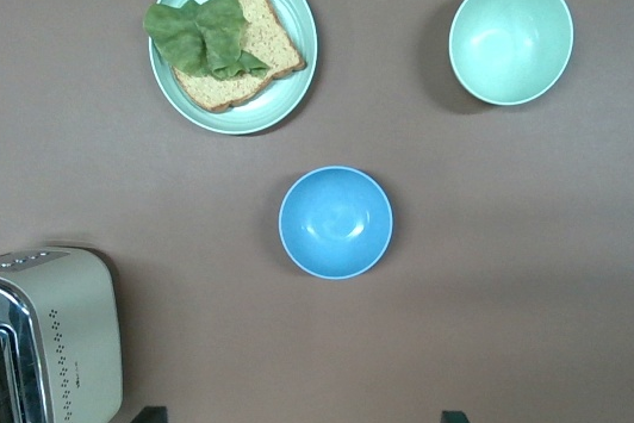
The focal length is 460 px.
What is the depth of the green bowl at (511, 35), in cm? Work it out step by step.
True size ≈ 13.2 cm
Edges: (449, 39), (572, 39)
Size in the image = 572 − 449 = 123 px
Distance from the camera = focal length × true size / size in the image = 460 × 13.2 / 123 = 49.4 cm
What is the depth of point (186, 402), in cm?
66.0
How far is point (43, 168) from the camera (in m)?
0.598
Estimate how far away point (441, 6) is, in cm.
54.7
